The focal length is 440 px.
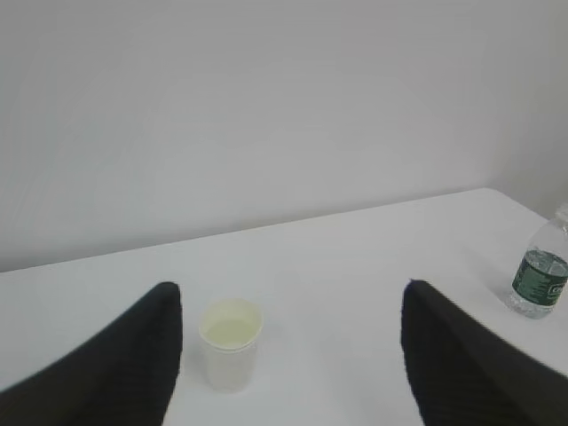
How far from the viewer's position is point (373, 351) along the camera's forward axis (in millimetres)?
558

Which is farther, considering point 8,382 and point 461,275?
point 461,275

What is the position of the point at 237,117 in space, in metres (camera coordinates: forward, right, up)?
(0.668, -0.072, 0.124)

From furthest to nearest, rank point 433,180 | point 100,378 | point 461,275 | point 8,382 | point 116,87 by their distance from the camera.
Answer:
point 433,180, point 461,275, point 116,87, point 8,382, point 100,378

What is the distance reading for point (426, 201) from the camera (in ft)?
2.945

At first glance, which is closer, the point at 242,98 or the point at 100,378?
the point at 100,378

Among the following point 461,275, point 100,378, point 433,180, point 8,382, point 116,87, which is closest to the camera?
point 100,378

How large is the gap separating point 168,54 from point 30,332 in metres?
0.396

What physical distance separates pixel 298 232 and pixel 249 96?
0.257 metres

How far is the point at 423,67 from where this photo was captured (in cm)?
73.3

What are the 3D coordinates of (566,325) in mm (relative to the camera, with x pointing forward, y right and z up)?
(619, 397, -178)

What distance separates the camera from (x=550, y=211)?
1.097 meters

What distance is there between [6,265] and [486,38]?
85.3cm

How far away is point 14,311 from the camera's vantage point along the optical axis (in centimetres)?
57.9

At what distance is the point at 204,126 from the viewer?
657mm

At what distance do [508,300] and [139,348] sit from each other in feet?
2.209

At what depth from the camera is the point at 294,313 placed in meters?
0.606

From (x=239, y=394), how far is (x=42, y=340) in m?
0.256

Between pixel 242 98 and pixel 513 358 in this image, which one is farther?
pixel 242 98

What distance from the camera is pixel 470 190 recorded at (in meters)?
0.954

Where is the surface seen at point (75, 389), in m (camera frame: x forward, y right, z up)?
(0.073, -0.035, -0.032)

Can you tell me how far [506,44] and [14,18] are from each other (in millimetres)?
746

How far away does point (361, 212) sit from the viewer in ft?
2.772
